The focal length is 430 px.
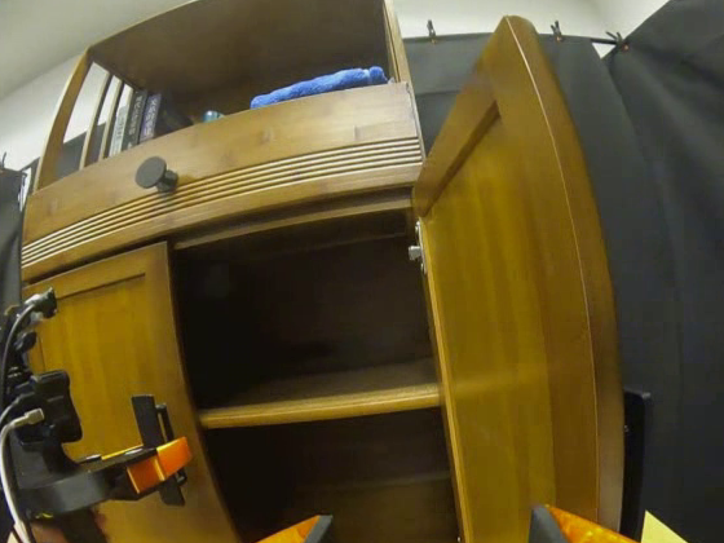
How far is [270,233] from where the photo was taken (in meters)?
0.478

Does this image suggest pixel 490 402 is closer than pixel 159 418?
Yes

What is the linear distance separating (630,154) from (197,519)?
1.315 metres

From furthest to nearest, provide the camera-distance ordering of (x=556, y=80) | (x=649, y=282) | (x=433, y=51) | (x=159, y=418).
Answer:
(x=433, y=51), (x=649, y=282), (x=159, y=418), (x=556, y=80)

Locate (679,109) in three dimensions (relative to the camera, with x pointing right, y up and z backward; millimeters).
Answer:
(821, 565, -812)

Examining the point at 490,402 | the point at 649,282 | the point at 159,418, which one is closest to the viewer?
the point at 490,402

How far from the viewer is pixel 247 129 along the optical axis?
465 mm

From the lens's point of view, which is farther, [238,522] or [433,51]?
[433,51]

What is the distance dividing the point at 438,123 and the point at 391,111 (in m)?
0.632

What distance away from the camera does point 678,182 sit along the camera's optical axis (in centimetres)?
85.1

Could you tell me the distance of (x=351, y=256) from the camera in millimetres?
834

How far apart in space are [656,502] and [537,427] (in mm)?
1119

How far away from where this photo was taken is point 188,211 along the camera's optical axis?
45.2 cm

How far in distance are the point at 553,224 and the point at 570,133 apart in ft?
0.120

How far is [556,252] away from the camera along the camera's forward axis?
129mm

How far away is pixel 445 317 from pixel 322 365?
1.681ft

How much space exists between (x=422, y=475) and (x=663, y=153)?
3.711ft

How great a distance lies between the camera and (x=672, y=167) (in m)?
0.861

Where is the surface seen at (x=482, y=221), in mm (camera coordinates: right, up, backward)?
(64, 32, -217)

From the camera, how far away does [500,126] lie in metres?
0.174

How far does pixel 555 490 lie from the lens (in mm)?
136

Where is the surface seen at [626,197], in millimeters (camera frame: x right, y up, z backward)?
(677, 255, -923)
